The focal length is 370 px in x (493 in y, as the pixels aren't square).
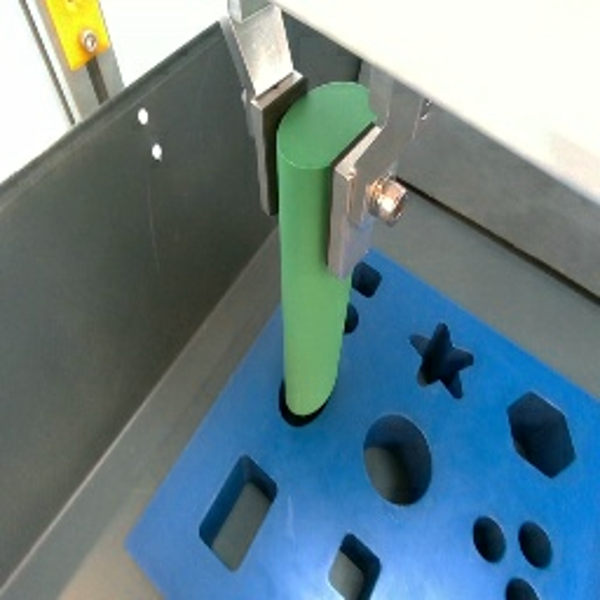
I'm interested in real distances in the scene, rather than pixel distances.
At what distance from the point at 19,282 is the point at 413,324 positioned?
0.823ft

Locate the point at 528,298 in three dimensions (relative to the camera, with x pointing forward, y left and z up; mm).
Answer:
(346, -225, 1)

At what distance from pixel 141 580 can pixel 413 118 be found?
0.26 meters

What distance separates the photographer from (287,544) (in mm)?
204

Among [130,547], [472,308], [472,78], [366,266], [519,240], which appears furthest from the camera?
[519,240]

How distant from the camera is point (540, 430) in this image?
0.26 m

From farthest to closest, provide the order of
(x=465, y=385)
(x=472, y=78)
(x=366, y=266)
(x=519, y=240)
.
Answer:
(x=519, y=240) > (x=366, y=266) > (x=465, y=385) > (x=472, y=78)

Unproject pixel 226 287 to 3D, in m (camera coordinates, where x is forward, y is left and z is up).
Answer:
(0.338, 0.062, 0.009)

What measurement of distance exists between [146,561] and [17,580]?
0.11 metres

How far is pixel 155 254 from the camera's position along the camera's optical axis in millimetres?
267

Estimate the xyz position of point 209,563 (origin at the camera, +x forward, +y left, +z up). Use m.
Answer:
(0.198, 0.046, -0.108)

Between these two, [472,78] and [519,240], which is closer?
[472,78]

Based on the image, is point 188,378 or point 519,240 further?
point 519,240

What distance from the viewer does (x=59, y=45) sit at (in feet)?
0.74

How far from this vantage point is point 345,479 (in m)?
0.22

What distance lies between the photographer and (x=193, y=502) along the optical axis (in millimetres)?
211

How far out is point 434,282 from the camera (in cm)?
35.1

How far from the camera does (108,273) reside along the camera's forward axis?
24.1 centimetres

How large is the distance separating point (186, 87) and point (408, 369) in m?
0.21

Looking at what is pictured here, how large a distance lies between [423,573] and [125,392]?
0.22 metres

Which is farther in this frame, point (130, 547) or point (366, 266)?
point (366, 266)

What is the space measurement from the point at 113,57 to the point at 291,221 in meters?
0.21

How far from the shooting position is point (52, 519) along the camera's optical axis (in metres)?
0.25
